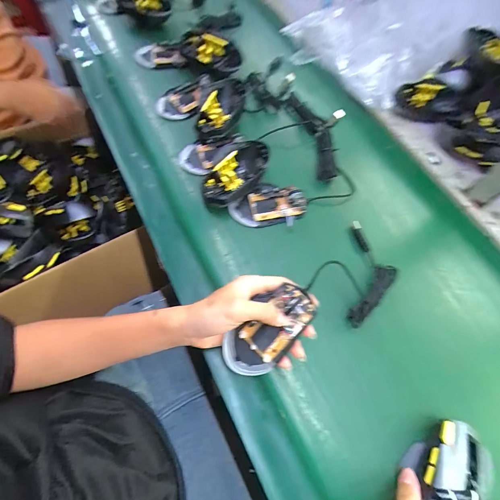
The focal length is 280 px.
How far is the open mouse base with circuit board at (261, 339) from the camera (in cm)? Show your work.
Opposite edges: (299, 287), (233, 372)
Real size ≈ 11.7 cm
Size in pixels = √((299 − 233)² + (372 − 287)²) = 108 px
Depth = focal length × real size / size in pixels = 280 × 11.7 / 108 = 30.3 cm
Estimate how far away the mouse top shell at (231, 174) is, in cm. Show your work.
Opposite edges: (204, 202), (268, 149)
Real size ≈ 12.6 cm
Size in pixels = √((268 − 204)² + (202 − 149)²) = 83 px
Depth = focal length × real size / size in pixels = 280 × 12.6 / 83 = 42.5 cm
